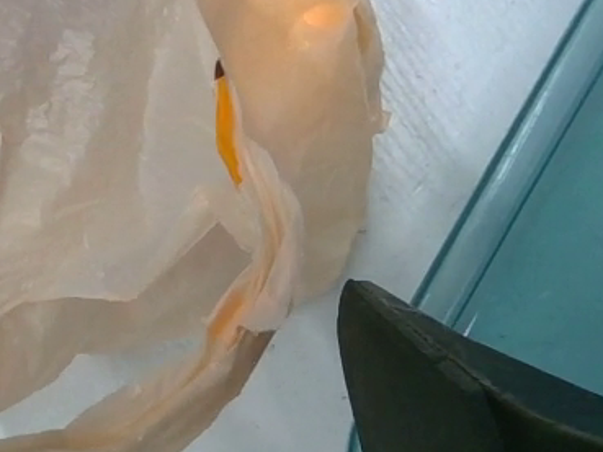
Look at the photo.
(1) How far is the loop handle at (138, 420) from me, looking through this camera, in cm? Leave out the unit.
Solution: 16.4
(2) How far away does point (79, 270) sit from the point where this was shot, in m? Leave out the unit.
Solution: 0.175
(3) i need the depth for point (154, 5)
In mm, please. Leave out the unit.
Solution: 193
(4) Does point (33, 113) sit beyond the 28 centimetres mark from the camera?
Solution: No.
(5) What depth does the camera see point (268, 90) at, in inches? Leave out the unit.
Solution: 9.1
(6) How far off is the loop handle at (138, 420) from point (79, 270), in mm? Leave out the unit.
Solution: 40
